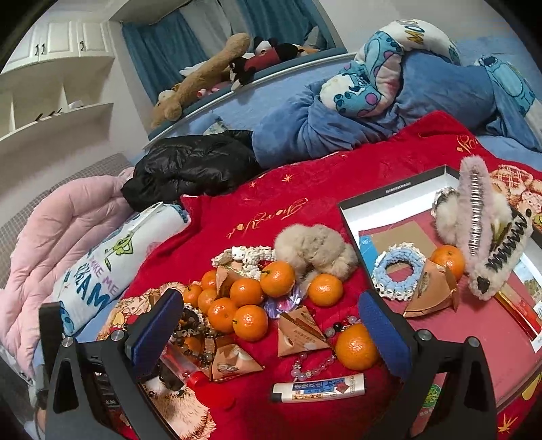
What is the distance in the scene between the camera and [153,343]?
0.07m

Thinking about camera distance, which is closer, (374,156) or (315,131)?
(374,156)

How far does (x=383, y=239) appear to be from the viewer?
23.6 cm

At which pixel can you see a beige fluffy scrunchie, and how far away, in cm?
(315, 250), 21.9 cm

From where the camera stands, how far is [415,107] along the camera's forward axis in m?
0.41

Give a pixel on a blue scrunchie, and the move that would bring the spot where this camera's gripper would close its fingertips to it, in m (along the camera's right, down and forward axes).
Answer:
[398,274], offset (0.134, 0.011, 0.057)

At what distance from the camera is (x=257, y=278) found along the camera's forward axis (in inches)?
10.14

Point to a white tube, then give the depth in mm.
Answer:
(318,388), 124 mm

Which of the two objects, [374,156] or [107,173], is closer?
[374,156]

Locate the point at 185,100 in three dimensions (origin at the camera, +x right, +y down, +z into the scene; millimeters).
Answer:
(-559, -854, 1099)

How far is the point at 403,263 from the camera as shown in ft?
0.63

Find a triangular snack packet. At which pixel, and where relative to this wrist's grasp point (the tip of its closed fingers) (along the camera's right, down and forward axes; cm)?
[301, 333], offset (2.5, 5.0, 2.8)

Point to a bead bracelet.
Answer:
(315,366)

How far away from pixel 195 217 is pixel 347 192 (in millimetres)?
429

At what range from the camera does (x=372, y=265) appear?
212 millimetres

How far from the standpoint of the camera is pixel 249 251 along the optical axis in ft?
0.90

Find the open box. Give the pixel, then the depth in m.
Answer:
(390, 193), 0.279 m

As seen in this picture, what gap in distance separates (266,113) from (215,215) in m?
0.83

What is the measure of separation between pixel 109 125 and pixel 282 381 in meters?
1.98

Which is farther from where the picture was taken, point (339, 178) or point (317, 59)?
point (317, 59)

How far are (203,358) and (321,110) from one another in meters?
0.70

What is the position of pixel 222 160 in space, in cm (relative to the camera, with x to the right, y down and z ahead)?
(-17.6, -25.3, 71.9)

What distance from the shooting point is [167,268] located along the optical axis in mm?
420
